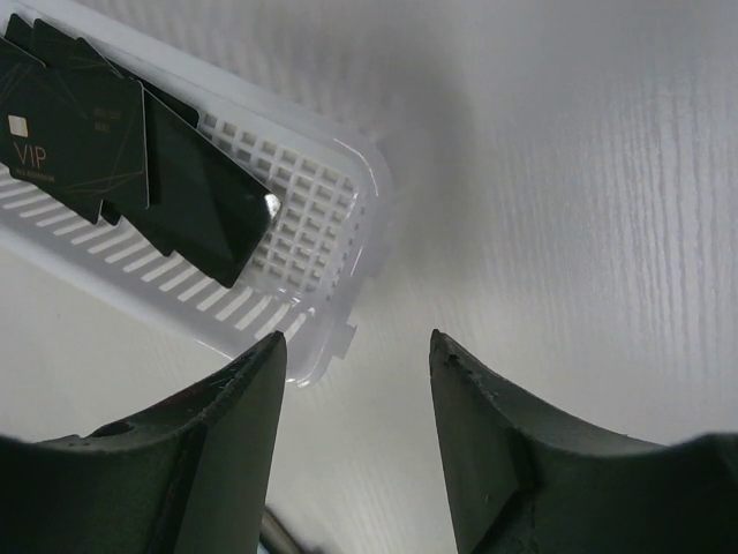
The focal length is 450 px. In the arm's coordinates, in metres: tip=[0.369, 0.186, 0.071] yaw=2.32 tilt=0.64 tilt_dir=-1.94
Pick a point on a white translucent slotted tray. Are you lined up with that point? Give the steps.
White translucent slotted tray: at (298, 287)
Where the gripper would land if it went straight down: (396, 292)
Gap right in the picture ≈ -0.047 m
Gap up in the picture ≈ -0.003 m
Picture right, in the arm's axes = (cos(yaw), sin(yaw)) = (cos(2.32), sin(2.32)) = (-0.681, 0.732)
Picture up, in the arm's axes = (-sin(yaw), cos(yaw)) = (-0.732, -0.681)
Move = gap right × picture right + gap up × picture up = -0.047 × (-0.681, 0.732) + (-0.003) × (-0.732, -0.681) = (0.034, -0.032) m
Target = tip + move = (0.369, 0.186) + (0.034, -0.032) = (0.403, 0.154) m
Distance to move = √(0.034² + (-0.032)²) = 0.047 m
Lined up (within 0.02 m)? 0.047 ≥ 0.02, so no
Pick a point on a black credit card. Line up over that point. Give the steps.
Black credit card: at (73, 133)
Where the gripper would land if it went straight down: (396, 292)
Gap right in the picture ≈ -0.151 m
Gap up in the picture ≈ 0.065 m
Picture right, in the arm's axes = (cos(yaw), sin(yaw)) = (cos(2.32), sin(2.32)) = (-0.681, 0.732)
Picture up, in the arm's axes = (-sin(yaw), cos(yaw)) = (-0.732, -0.681)
Move = gap right × picture right + gap up × picture up = -0.151 × (-0.681, 0.732) + 0.065 × (-0.732, -0.681) = (0.055, -0.155) m
Target = tip + move = (0.369, 0.186) + (0.055, -0.155) = (0.424, 0.031) m
Distance to move = √(0.055² + (-0.155)²) = 0.164 m
Lined up before moving (within 0.02 m)? 0.164 ≥ 0.02, so no
